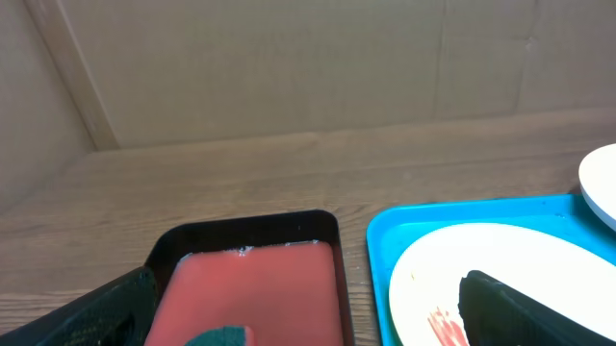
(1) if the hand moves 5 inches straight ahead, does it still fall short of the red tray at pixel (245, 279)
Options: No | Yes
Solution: Yes
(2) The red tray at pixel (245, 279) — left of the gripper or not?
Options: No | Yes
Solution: Yes
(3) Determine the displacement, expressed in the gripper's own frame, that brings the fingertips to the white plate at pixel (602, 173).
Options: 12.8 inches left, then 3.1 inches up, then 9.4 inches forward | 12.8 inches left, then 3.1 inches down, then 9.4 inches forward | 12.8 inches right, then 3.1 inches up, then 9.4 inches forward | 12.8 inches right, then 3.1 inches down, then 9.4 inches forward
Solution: 12.8 inches right, then 3.1 inches down, then 9.4 inches forward
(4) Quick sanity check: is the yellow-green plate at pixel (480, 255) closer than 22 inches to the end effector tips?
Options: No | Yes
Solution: Yes
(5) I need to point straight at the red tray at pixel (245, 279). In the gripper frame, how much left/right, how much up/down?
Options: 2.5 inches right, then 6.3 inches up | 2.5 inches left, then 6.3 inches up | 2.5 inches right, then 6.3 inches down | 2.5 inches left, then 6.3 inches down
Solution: 2.5 inches left, then 6.3 inches down
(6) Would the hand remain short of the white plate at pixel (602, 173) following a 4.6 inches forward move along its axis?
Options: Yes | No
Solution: Yes
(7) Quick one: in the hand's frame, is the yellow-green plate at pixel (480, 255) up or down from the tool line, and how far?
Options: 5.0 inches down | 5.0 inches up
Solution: 5.0 inches down
